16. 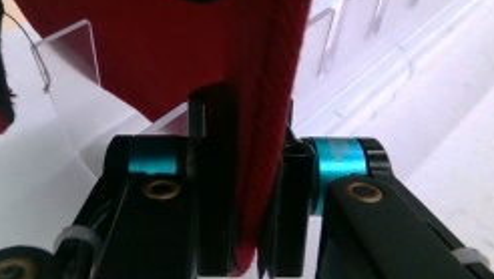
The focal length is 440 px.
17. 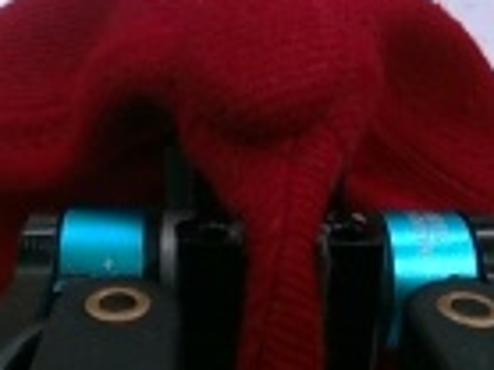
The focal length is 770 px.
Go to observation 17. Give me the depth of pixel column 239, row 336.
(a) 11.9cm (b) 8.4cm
(b) 8.4cm
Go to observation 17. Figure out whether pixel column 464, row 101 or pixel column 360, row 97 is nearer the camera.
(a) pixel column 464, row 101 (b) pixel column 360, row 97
(b) pixel column 360, row 97
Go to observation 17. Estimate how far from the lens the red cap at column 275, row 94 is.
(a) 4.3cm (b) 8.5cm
(b) 8.5cm
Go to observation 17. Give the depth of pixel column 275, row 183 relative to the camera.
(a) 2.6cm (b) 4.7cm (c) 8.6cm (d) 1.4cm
(c) 8.6cm
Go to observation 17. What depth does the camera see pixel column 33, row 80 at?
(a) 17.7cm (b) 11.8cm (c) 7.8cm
(b) 11.8cm
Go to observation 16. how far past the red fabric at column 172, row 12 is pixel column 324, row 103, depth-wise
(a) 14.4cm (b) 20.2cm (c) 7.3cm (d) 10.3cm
(a) 14.4cm
